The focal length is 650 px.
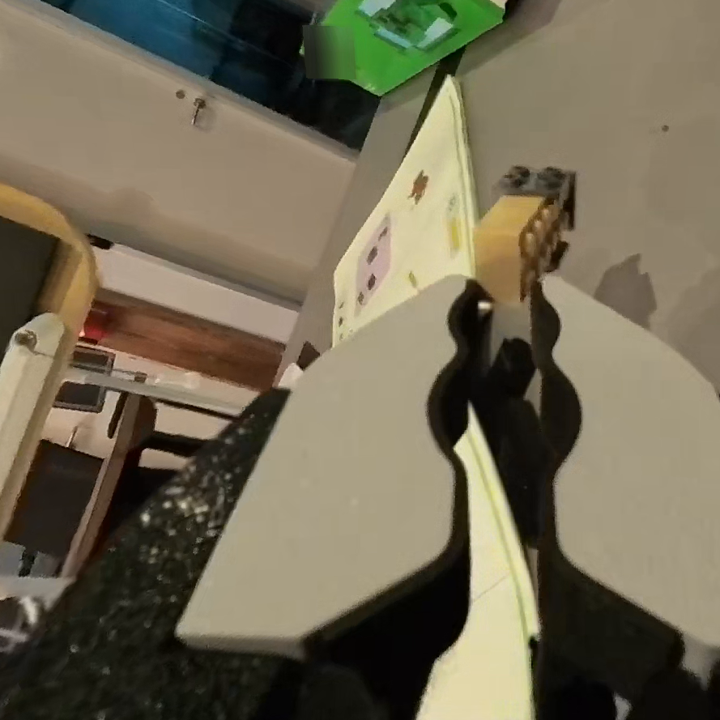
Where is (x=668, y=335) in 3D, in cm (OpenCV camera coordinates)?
(8.1, -0.6, 15.7)

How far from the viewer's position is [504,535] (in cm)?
19.4

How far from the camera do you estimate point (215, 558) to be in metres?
0.077

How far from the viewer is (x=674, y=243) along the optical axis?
164 mm

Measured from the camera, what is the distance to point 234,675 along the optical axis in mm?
66

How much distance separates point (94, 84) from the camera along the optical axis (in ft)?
11.681

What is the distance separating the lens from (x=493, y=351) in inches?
9.61

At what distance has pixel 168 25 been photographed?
360.7cm

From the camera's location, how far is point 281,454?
0.089 metres

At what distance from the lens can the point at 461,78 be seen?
38.8 centimetres
